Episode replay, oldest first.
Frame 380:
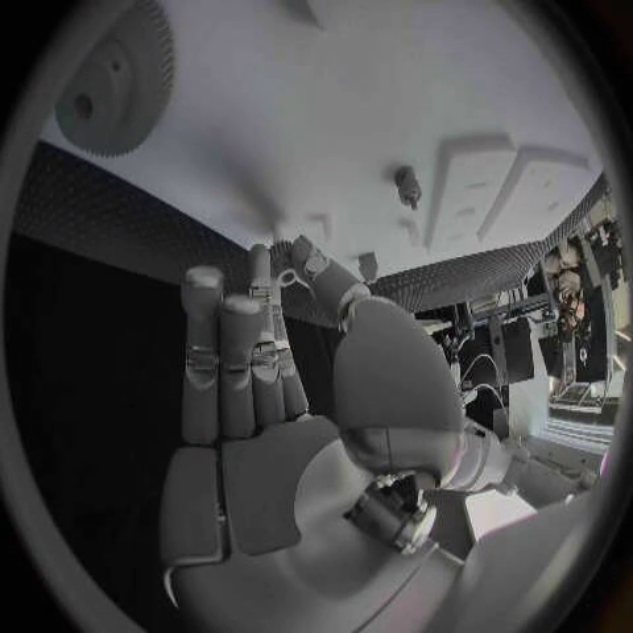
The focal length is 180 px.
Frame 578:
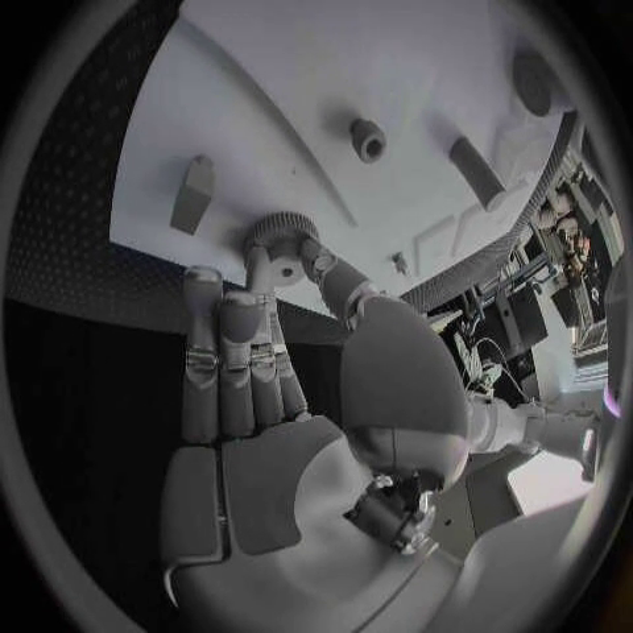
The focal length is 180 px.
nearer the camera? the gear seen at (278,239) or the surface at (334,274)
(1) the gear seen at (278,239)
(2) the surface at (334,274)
(2) the surface at (334,274)

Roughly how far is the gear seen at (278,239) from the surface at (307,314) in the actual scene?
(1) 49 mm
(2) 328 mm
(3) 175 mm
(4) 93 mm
(3) 175 mm

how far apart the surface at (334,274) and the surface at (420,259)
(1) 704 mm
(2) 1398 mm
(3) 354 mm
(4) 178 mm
(4) 178 mm

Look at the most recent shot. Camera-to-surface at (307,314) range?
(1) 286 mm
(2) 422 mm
(1) 286 mm

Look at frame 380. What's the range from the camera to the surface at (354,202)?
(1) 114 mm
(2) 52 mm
(1) 114 mm

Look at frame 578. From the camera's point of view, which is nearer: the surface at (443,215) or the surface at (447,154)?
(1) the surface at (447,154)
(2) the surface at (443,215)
(1) the surface at (447,154)

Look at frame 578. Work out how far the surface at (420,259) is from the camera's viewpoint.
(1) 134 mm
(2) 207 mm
(2) 207 mm

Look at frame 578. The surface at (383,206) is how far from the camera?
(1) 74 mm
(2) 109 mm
(2) 109 mm

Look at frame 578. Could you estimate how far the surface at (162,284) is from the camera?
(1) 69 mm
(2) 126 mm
(2) 126 mm

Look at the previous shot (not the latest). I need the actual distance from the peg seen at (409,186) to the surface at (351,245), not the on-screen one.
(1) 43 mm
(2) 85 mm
(2) 85 mm

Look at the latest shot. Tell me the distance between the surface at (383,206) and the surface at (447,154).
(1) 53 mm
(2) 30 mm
(1) 53 mm

